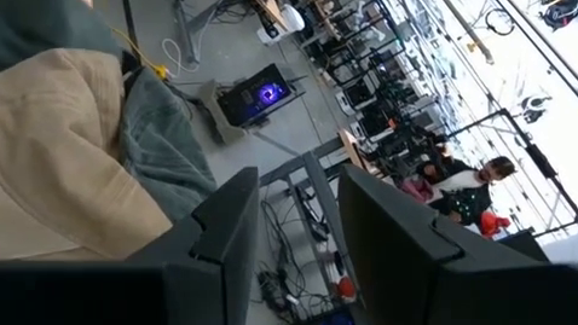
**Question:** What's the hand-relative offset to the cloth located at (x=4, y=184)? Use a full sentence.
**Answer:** I can touch the cloth located at (x=4, y=184) with my fingertips by moving 156 millimeters left, 60 millimeters down and 97 millimeters forward.

